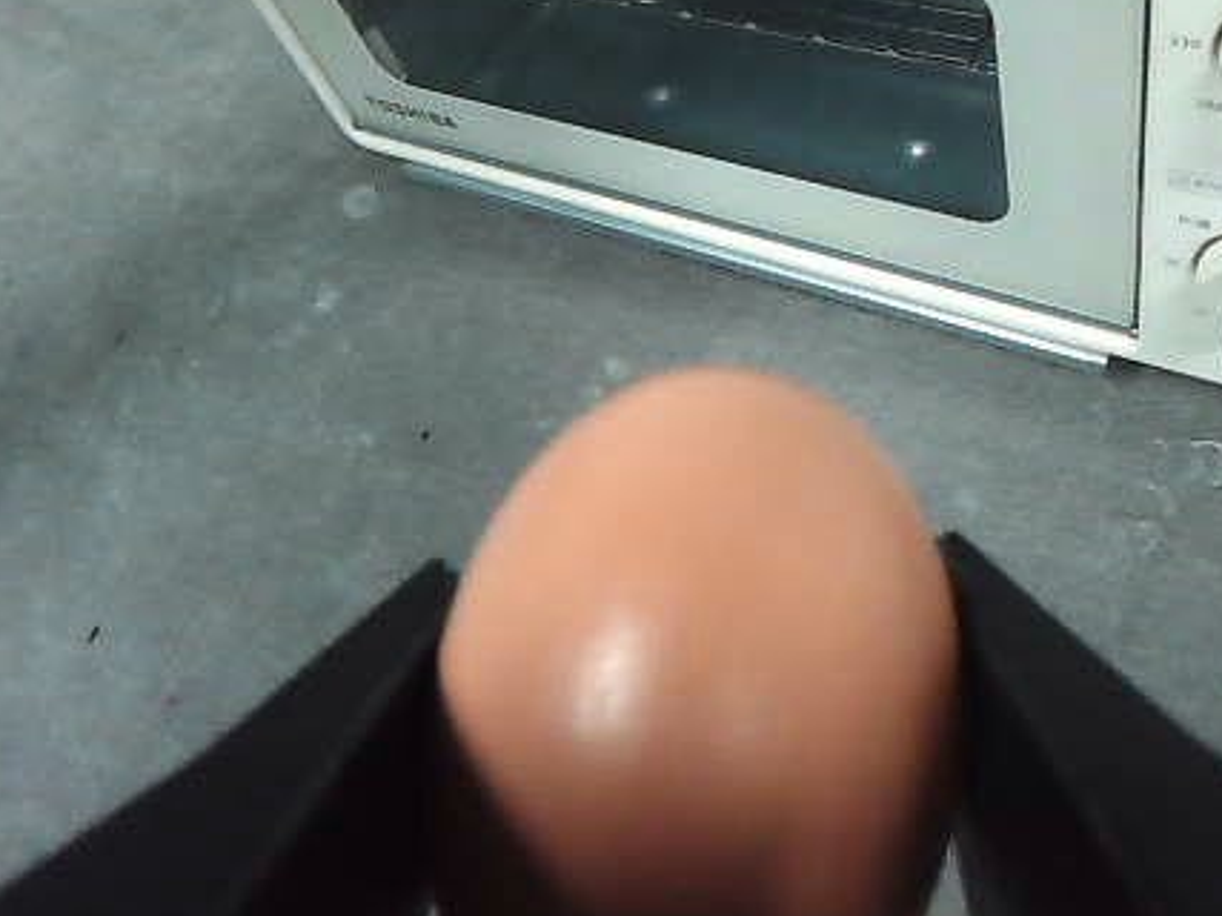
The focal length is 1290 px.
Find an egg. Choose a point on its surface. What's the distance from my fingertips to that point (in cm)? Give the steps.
Where the fingertips would meet: pixel (697, 589), depth ≈ 12.3 cm
Egg: pixel (699, 642), depth ≈ 9.1 cm
Ahead = object depth - fingertip depth = 9.1 - 12.3 = -3.2 cm
Right of the fingertips ≈ 0.0 cm
Down from the fingertips ≈ -0.4 cm
Distance = sqrt(ahead^2 + right^2 + down^2) = sqrt((-3.2)^2 + 0.0^2 + (-0.4)^2) = 3.2 cm
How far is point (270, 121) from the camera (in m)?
0.556
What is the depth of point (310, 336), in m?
0.477
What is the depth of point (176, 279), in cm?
51.3
